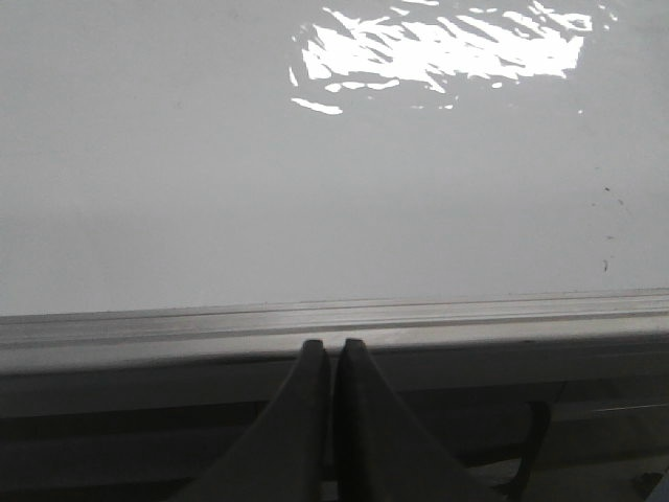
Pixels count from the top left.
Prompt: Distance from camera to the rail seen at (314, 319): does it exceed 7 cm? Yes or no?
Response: yes

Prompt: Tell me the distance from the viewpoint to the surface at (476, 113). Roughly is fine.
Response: about 20 cm

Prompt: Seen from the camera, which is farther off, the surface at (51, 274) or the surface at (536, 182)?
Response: the surface at (536, 182)

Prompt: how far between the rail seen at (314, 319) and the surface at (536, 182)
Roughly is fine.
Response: about 10 cm

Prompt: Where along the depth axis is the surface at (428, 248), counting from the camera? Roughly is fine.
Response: about 19 cm

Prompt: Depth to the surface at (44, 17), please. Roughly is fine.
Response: about 18 cm

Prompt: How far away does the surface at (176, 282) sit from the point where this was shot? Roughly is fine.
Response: about 18 cm

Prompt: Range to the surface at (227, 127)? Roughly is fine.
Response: about 19 cm

